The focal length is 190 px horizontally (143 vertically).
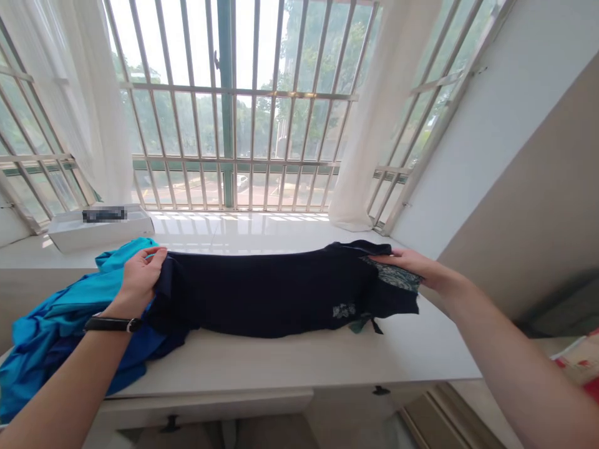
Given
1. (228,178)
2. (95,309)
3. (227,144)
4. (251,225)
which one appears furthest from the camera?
(251,225)

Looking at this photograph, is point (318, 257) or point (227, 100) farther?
point (227, 100)

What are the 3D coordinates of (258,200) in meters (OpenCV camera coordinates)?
(-0.278, -0.210, 1.266)

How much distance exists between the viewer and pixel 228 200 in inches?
48.92

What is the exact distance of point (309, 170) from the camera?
1.238 metres

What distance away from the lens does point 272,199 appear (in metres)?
1.285

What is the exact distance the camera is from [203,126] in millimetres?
961

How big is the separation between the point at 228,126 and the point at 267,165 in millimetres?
339

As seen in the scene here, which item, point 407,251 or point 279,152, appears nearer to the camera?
point 407,251

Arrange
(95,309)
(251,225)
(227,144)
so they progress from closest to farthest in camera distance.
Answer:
(95,309) < (227,144) < (251,225)

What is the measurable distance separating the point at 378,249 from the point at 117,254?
602 millimetres

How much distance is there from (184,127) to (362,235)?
4.094ft

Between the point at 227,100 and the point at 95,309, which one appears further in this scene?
the point at 227,100

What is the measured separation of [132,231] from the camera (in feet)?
2.609

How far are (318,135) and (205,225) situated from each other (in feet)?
3.419

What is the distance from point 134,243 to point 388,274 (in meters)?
0.616

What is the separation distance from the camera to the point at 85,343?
0.672ft

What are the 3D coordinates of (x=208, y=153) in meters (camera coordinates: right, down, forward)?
(-0.550, -0.570, 1.077)

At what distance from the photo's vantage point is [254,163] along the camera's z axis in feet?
3.681

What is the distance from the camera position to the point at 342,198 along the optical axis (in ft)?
3.824

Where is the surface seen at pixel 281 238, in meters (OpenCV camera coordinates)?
(-0.140, 0.129, 1.399)

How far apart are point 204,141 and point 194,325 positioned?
1183 mm

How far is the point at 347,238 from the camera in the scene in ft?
4.028
